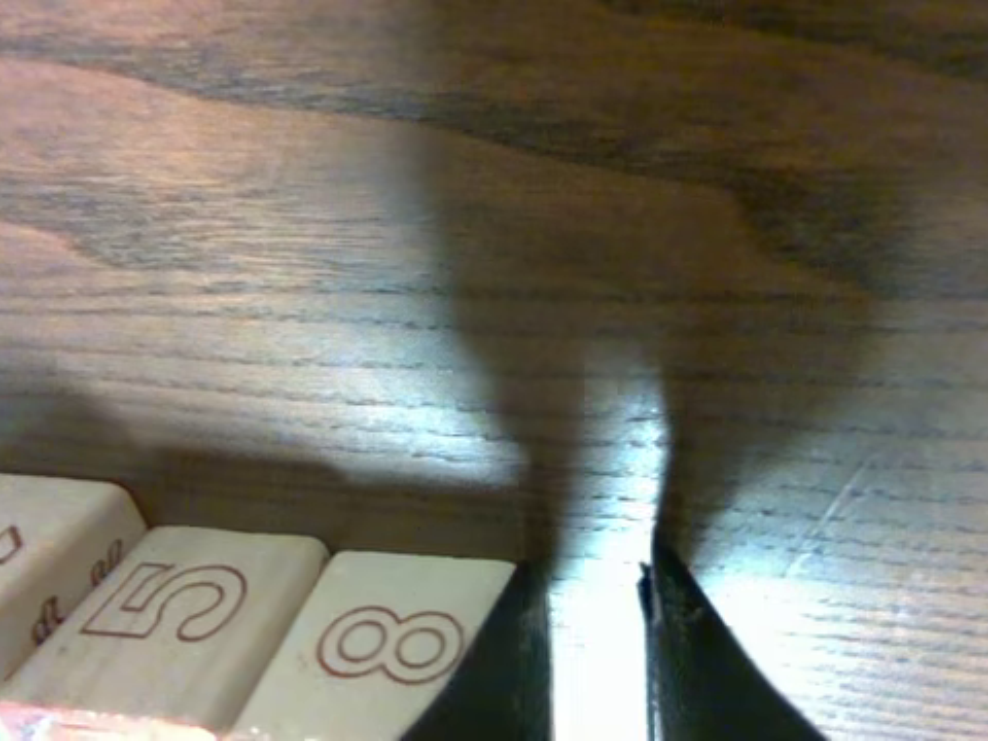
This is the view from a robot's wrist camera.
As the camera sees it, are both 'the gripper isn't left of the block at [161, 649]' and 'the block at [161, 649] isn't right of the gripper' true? Yes.
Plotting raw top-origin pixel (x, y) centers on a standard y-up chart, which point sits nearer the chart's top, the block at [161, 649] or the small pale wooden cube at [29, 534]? The block.
